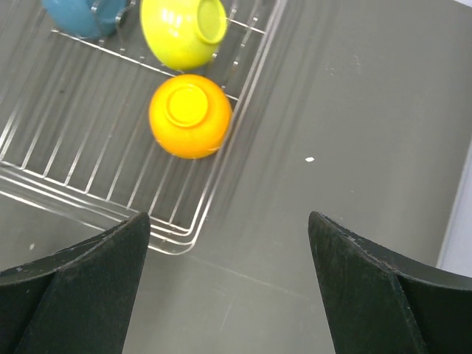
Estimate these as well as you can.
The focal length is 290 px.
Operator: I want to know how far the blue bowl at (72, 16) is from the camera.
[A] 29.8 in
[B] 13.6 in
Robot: B
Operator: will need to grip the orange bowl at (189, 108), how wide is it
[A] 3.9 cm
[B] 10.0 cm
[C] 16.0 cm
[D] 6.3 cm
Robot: B
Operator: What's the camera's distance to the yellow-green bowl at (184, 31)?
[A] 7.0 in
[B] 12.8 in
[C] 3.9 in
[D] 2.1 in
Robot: B
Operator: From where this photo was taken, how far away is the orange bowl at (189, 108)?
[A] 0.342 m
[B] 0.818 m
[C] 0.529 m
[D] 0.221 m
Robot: A
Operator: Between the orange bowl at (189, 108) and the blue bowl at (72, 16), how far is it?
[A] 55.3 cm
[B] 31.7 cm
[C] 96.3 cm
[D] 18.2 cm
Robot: D
